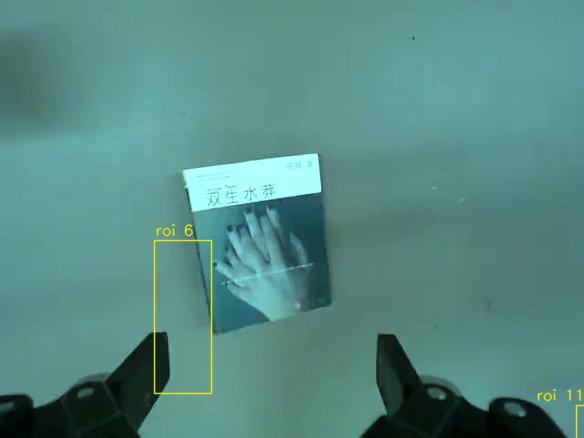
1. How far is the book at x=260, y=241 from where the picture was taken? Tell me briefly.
Somewhere near 45.1 cm.
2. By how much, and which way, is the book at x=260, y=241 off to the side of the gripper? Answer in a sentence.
It's 3.9 cm left.
